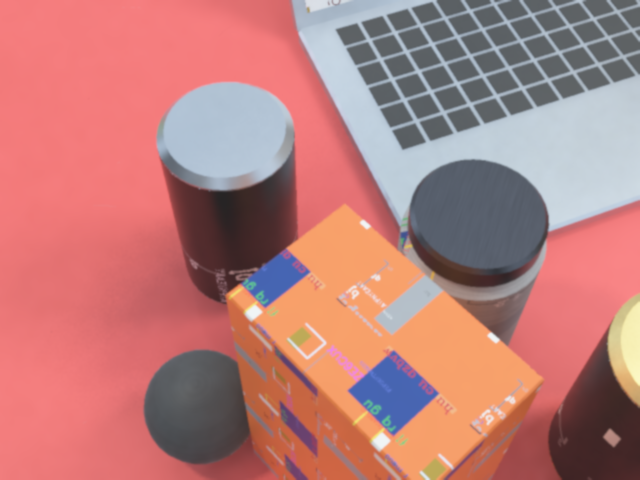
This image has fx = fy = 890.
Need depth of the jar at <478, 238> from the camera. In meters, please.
Somewhere near 0.389 meters.
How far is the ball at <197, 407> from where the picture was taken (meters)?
Maybe 0.420 meters.
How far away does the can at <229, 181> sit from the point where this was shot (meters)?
Estimated at 0.409 meters.
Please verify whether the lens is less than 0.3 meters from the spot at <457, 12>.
No
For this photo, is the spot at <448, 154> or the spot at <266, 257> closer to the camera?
The spot at <266, 257> is in front.
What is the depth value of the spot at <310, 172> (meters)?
Roughly 0.561 meters from the viewpoint.
